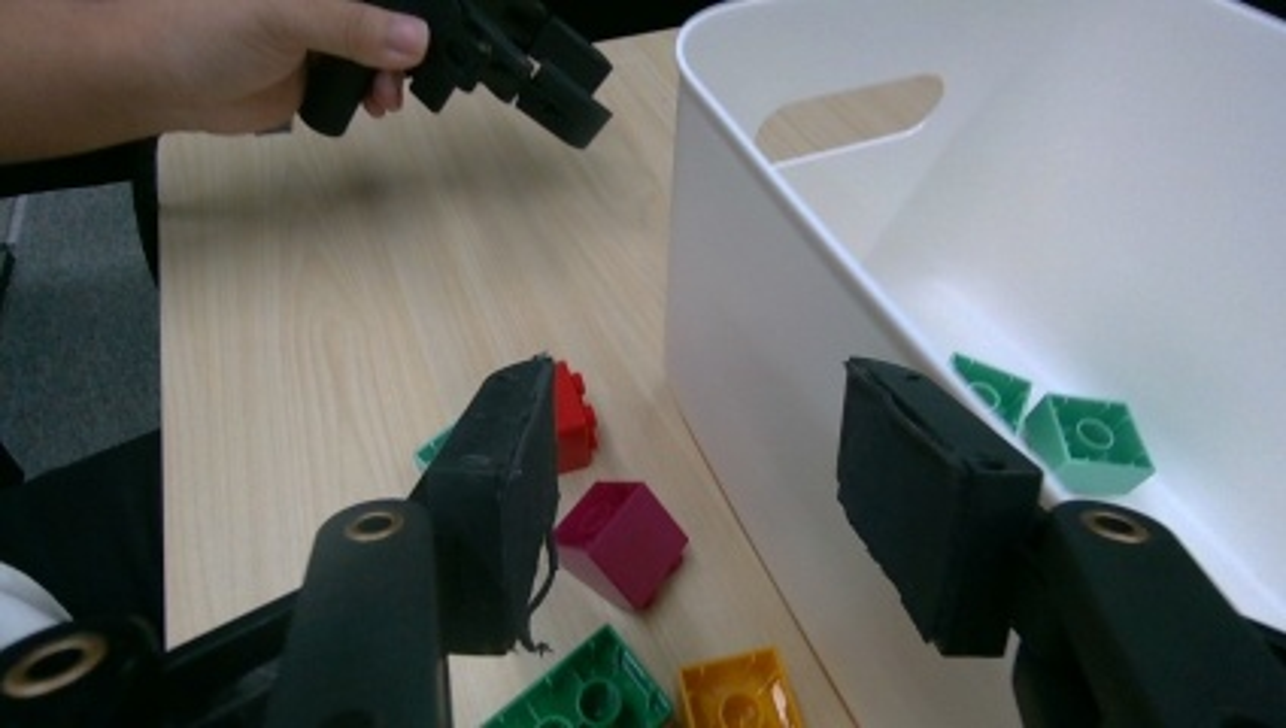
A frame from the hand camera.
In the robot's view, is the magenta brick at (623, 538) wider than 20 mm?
yes
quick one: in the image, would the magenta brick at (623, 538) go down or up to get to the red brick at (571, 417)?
up
